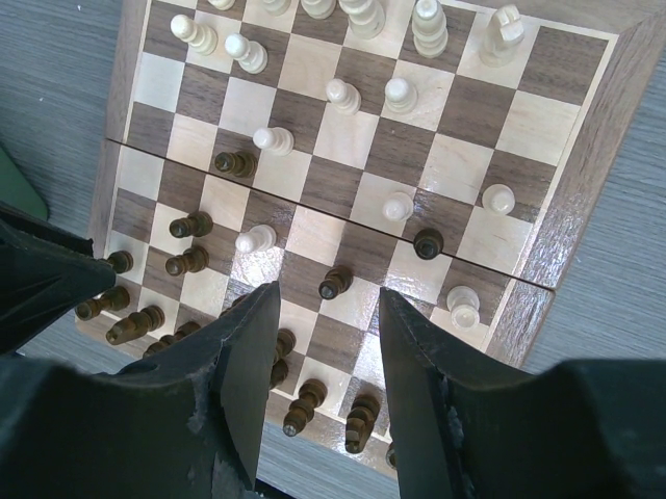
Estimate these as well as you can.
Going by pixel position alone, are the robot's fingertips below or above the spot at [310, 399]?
Above.
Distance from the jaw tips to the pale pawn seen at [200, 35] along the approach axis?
15 centimetres.
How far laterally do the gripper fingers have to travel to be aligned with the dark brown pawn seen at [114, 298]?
Left: 14 centimetres.
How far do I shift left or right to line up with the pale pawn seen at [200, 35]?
Left: 7 centimetres.
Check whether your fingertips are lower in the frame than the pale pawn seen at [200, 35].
Yes.
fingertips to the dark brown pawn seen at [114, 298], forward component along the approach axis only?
7 centimetres.
